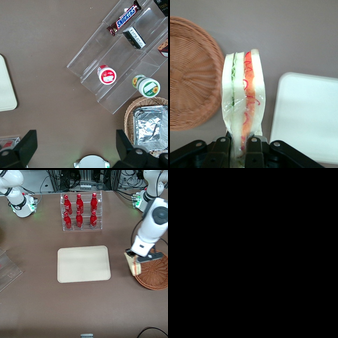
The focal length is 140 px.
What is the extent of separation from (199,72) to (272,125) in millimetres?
270

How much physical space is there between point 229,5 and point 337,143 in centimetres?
53.9

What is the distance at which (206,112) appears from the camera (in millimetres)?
365

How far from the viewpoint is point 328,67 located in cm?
41.4

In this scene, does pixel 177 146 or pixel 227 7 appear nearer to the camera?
pixel 227 7

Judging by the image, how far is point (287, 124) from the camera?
0.42m

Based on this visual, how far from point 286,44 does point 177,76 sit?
1.085 ft

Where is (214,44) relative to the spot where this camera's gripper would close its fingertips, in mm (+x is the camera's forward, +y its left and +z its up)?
(173, 84, 151)

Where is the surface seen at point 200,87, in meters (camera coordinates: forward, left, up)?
(0.390, 0.154, -0.011)

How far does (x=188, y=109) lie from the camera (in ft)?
1.30

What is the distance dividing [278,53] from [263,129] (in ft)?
0.79

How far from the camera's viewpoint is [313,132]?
16.92 inches

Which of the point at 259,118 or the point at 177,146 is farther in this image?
the point at 177,146

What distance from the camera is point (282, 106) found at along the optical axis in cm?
41.8

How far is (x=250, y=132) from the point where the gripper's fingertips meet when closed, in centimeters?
3.6

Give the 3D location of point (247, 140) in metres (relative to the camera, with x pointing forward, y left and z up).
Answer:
(0.116, 0.005, -0.049)

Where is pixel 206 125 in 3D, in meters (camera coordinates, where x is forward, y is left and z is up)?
(0.415, 0.146, -0.127)

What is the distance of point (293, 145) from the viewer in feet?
1.42

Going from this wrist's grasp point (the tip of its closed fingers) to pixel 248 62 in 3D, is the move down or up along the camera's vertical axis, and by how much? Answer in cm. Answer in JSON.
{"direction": "up", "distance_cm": 8.2}

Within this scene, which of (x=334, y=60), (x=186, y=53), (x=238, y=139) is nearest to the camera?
(x=238, y=139)

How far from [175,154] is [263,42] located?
359mm

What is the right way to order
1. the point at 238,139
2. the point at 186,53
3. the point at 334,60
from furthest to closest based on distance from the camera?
the point at 334,60
the point at 186,53
the point at 238,139

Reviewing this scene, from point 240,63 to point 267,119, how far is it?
0.950ft

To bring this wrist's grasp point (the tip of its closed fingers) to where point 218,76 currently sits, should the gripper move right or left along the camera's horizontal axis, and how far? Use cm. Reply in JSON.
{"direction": "left", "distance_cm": 8.6}

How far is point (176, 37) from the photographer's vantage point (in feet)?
1.23

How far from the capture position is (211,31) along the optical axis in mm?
389
